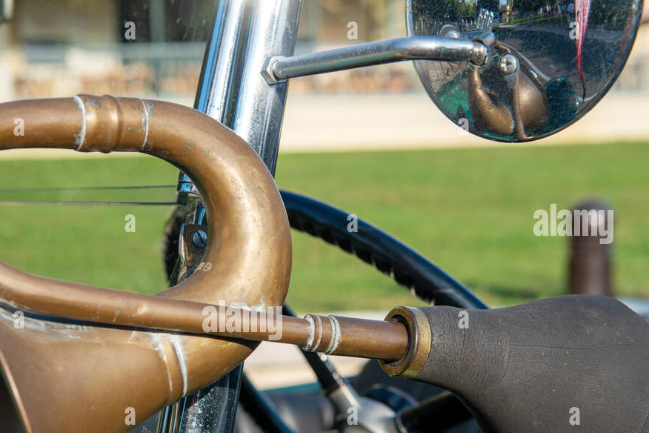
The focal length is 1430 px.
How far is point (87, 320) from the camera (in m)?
0.581
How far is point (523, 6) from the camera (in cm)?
66.9
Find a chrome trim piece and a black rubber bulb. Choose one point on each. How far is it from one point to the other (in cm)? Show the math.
Chrome trim piece: at (373, 56), depth ≈ 64.5 cm
Black rubber bulb: at (553, 385), depth ≈ 64.6 cm
Gap across the image ≈ 16.9 cm
Depth gap = 64.6 - 64.5 = 0.1 cm
Straight-line distance = √(gap across the image² + depth gap²) = √(16.9² + 0.1²) = 16.9 cm
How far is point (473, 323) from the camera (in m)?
0.637
